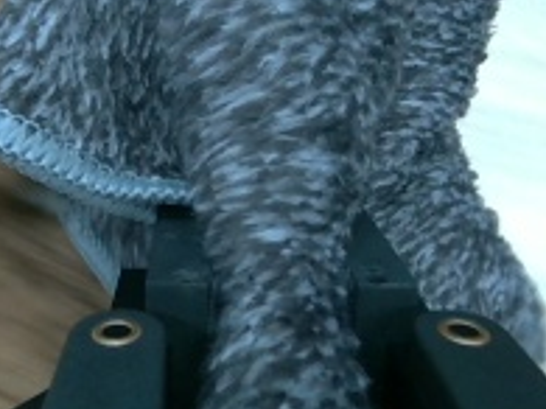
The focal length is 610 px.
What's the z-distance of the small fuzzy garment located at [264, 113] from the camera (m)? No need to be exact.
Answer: about 0.08 m
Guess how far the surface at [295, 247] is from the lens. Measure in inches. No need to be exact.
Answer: about 3 in
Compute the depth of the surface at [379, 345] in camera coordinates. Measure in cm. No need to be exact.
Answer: about 8 cm
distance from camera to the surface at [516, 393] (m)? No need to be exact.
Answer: about 0.07 m
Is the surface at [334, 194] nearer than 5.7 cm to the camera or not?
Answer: no
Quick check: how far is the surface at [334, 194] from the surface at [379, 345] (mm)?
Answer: about 20 mm
